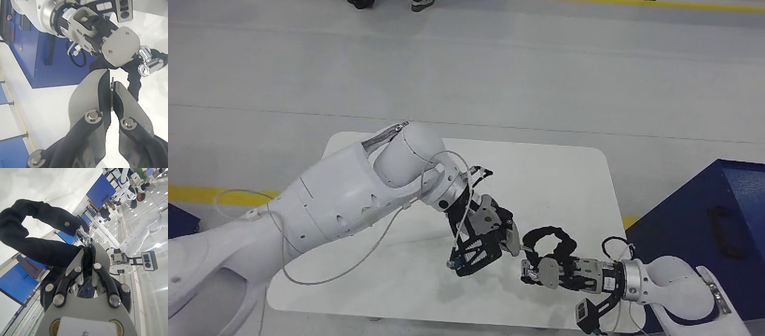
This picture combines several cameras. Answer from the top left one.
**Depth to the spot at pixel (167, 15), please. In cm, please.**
98.3 centimeters from the camera.

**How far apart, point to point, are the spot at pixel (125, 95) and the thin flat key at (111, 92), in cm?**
About 1.6 centimeters, straight-line.

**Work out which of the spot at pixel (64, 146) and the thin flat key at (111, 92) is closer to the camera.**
the spot at pixel (64, 146)

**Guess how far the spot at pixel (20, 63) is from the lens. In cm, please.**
I'd say 99.9 centimeters.

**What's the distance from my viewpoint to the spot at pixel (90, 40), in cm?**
Somewhere near 23.3 centimeters.

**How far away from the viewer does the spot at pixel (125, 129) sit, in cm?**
8.4 centimeters or so.

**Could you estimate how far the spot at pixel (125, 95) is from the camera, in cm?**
11.3 centimeters from the camera.

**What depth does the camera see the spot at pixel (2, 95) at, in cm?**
The spot at pixel (2, 95) sits about 534.6 centimeters away.

